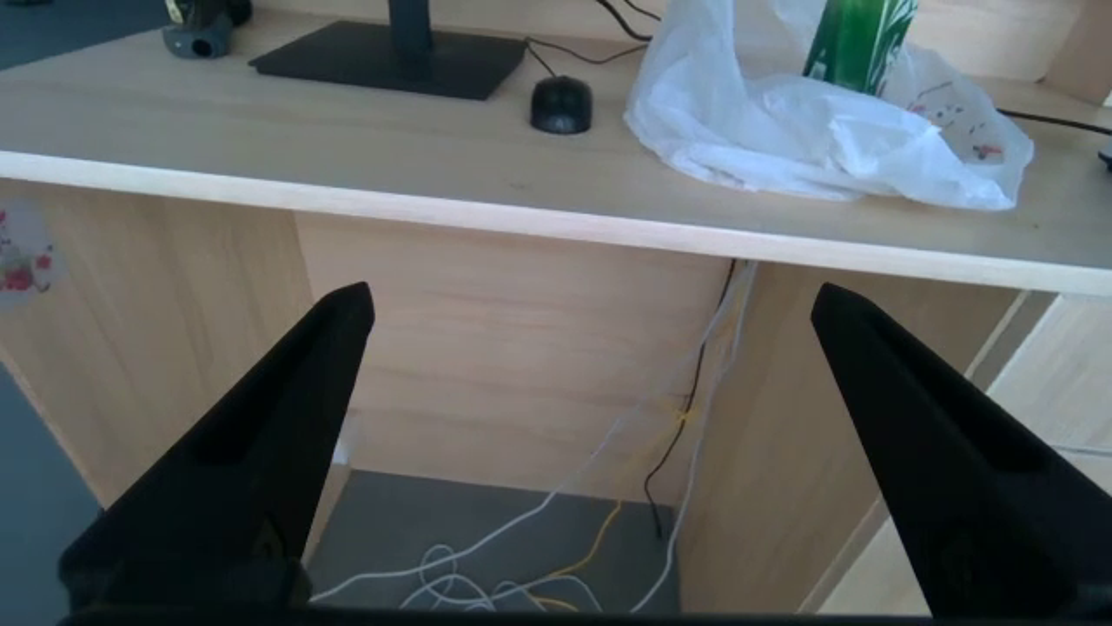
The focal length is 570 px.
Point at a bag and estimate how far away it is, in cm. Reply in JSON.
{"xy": [758, 129], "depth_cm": 36.8}
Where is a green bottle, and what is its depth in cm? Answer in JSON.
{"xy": [862, 28], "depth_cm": 40.3}
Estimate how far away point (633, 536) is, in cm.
113.8
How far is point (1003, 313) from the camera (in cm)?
37.9
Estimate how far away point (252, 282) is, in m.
0.798
